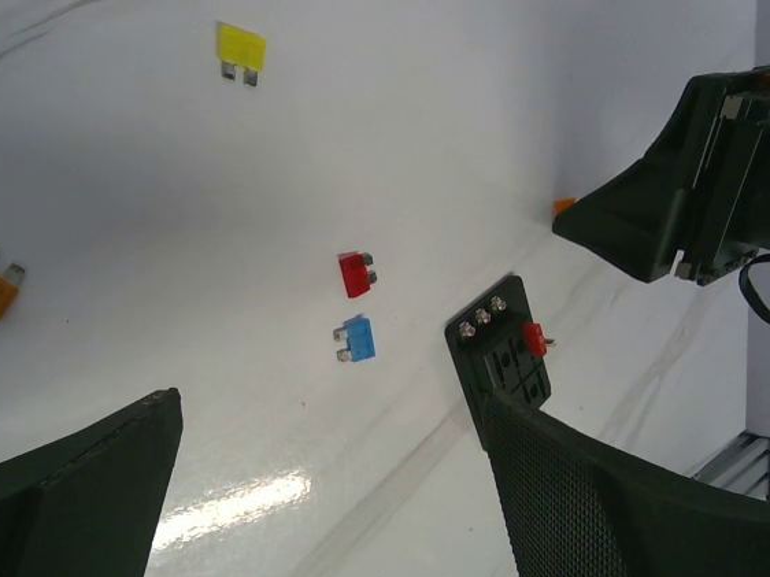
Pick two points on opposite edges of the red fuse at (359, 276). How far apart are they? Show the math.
True span: about 1.9 cm
Edges: (353, 253), (364, 293)
Span in pixels = sqrt((364 - 353)^2 + (293 - 253)^2) = 41 px
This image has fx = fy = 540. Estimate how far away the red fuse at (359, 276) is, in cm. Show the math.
Distance from the camera = focal length * true span / span in pixels = 540 * 1.9 / 41 = 25.0 cm
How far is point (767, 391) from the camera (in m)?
0.599
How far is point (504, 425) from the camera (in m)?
0.130
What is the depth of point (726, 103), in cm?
23.6
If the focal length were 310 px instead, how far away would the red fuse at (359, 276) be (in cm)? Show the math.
Distance from the camera = focal length * true span / span in pixels = 310 * 1.9 / 41 = 14.4 cm
